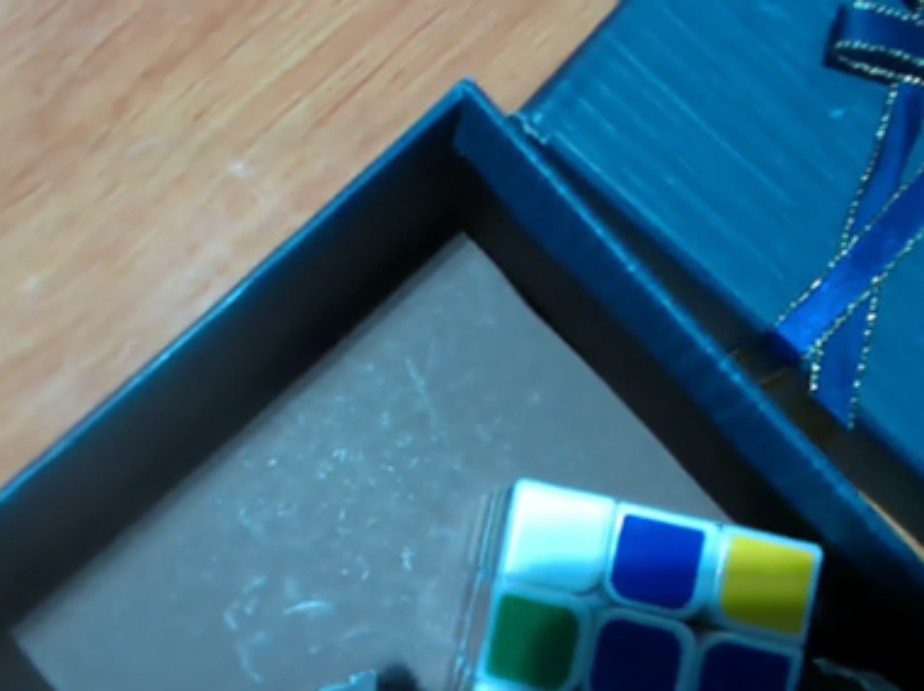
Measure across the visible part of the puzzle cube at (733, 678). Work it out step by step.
True span ≈ 1.7 cm
Endpoints: (697, 674), (793, 687)
Apparent span = √((793 - 697)² + (687 - 674)²) = 97 px
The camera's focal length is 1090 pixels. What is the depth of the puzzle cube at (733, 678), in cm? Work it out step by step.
Depth = focal length × true span / apparent span = 1090 × 1.7 / 97 = 19.1 cm
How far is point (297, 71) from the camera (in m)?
0.26
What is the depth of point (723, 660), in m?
0.19
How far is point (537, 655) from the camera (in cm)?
19.1
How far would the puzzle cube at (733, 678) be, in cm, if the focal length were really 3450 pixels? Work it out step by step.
Depth = focal length × true span / apparent span = 3450 × 1.7 / 97 = 60.5 cm
